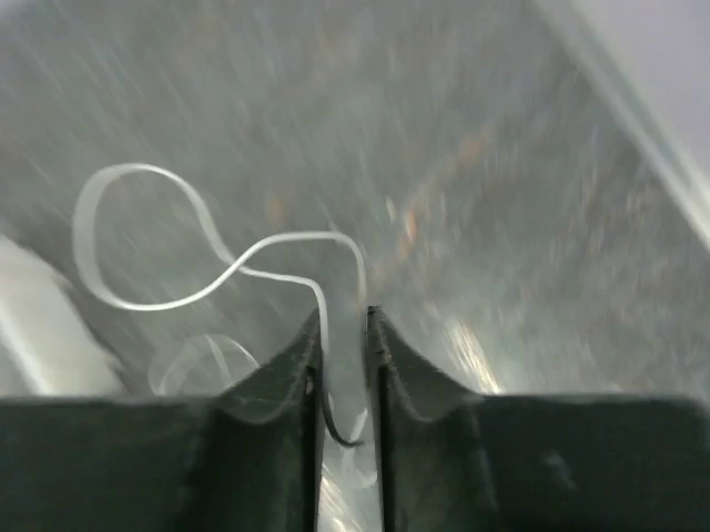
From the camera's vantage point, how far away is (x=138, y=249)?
0.380 metres

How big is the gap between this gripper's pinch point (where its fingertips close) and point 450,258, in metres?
0.203

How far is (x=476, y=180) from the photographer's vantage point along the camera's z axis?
337mm

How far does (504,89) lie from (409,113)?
7.6cm

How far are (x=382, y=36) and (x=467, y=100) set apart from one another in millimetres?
92

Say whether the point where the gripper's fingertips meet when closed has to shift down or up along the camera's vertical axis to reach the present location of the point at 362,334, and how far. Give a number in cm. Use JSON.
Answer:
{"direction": "down", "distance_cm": 3.5}

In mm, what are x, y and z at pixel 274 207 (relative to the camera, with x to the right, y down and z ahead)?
(-66, -49, 362)

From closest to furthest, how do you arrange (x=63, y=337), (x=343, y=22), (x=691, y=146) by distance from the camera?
(x=691, y=146) → (x=63, y=337) → (x=343, y=22)

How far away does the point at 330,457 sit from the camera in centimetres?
33.6

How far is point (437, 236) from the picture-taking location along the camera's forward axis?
13.31 inches

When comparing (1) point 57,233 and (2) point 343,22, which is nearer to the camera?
(2) point 343,22

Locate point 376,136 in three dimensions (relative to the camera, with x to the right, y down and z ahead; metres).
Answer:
(0.019, -0.106, 0.353)

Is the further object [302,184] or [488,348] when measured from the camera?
[302,184]

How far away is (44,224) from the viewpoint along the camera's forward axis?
0.399 meters

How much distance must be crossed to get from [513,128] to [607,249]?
116 mm

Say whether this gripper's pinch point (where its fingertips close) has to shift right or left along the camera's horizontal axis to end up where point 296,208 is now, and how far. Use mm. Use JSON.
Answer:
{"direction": "left", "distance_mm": 44}

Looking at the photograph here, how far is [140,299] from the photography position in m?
0.375

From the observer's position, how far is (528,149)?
1.090ft

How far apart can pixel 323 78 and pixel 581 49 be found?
0.206 metres

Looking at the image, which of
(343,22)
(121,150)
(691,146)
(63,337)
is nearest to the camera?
(691,146)

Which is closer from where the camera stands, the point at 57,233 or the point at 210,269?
the point at 210,269

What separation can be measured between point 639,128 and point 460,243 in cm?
15.7

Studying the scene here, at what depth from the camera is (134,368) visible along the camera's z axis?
370mm

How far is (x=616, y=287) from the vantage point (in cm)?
31.3

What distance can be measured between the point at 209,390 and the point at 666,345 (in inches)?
13.72

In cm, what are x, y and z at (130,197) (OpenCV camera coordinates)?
(-20.0, -6.2, 38.6)

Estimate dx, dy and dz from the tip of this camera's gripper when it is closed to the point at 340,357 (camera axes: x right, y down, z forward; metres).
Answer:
(-0.008, 0.053, 0.193)
